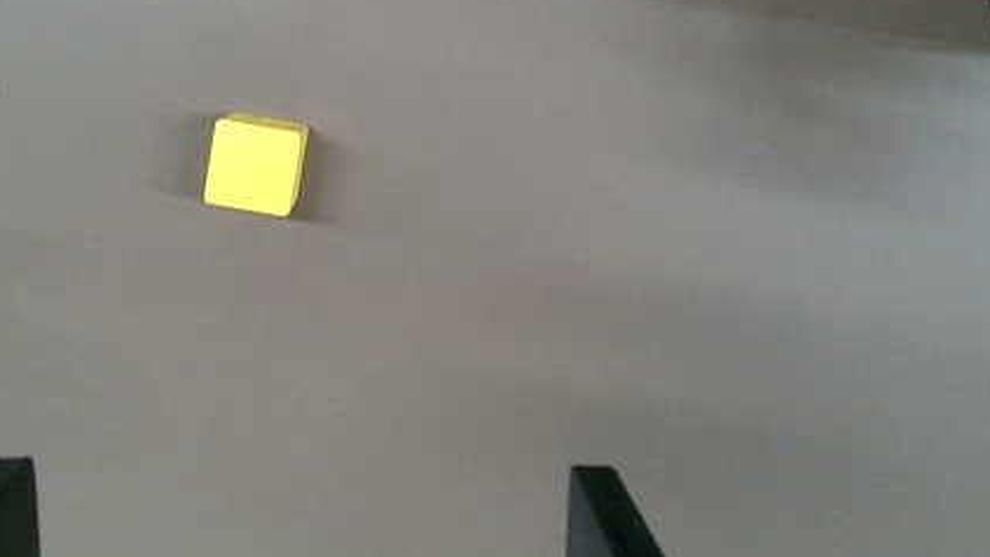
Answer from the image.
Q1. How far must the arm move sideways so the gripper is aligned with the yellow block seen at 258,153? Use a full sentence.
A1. The side offset from the fingertips to the yellow block seen at 258,153 works out to 1.9 inches left.

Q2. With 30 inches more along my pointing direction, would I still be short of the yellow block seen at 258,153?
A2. no

